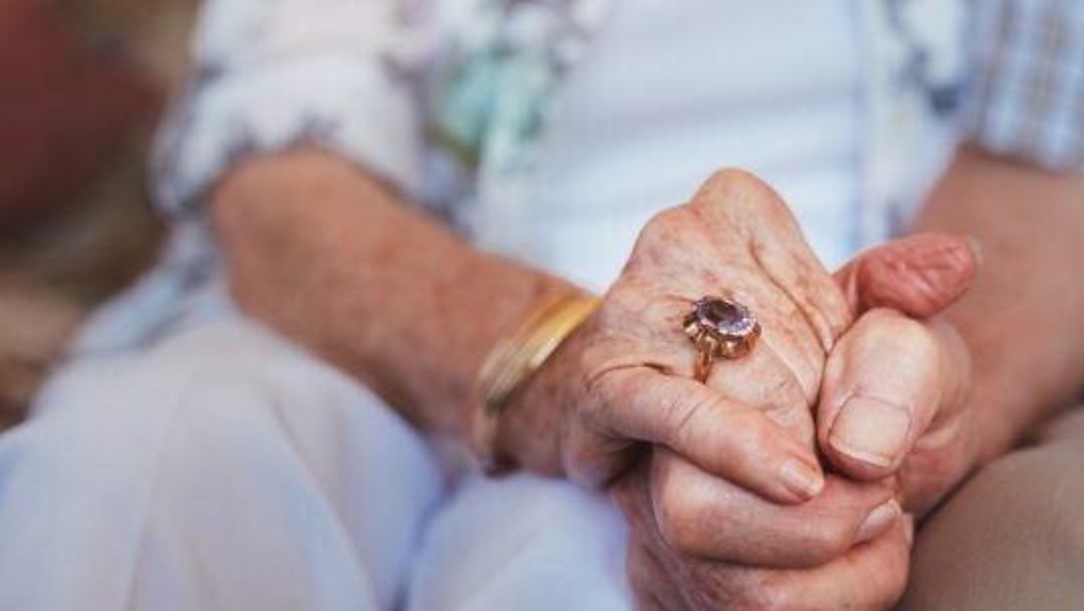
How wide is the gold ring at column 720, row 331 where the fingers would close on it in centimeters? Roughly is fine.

Around 2 centimeters, I'd say.

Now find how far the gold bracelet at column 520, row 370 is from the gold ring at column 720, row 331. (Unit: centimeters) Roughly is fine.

Roughly 11 centimeters.

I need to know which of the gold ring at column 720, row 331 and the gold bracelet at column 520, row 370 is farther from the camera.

The gold bracelet is the farther one.

